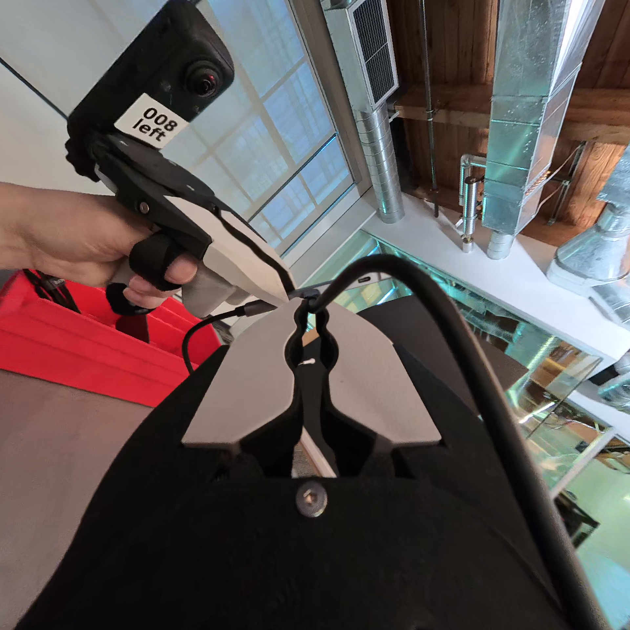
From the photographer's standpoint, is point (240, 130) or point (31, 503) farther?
point (240, 130)

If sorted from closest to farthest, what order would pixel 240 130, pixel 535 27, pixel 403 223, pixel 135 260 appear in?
pixel 135 260 < pixel 535 27 < pixel 240 130 < pixel 403 223

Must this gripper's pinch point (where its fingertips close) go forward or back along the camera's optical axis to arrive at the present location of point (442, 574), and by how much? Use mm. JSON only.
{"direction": "back", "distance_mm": 104}

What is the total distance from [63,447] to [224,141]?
9.996 ft

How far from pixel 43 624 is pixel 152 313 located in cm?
56.7

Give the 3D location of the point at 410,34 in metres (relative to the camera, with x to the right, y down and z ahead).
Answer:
(0.870, -2.548, 2.405)

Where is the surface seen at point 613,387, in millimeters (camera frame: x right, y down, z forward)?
(2716, 656, 2408)

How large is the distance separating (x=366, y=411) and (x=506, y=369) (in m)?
0.568

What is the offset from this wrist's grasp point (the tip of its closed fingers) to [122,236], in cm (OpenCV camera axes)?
(-11.4, -4.0, 1.3)

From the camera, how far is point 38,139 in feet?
6.189

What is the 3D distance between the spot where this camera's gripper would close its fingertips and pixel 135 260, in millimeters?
106

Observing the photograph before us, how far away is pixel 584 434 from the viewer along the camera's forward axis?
3281mm

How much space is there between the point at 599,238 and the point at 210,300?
9.146ft

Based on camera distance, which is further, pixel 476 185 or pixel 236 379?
pixel 476 185

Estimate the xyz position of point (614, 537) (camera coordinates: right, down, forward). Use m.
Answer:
(3.348, 2.489, 2.955)

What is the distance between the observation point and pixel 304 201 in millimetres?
3495

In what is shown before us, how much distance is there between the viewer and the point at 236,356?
3.55 inches

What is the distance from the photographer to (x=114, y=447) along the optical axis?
32.0 cm

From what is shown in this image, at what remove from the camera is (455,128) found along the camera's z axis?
276.5 cm

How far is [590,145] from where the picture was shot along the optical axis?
205.3cm

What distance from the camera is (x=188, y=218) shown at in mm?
146

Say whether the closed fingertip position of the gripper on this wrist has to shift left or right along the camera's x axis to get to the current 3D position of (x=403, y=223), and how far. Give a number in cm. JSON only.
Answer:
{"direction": "right", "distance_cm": 117.1}

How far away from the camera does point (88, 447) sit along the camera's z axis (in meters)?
0.297

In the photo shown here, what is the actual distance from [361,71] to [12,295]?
267.5 centimetres

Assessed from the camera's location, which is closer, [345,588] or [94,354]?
[345,588]

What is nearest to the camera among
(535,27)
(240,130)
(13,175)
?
(535,27)

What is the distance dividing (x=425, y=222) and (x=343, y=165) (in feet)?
4.344
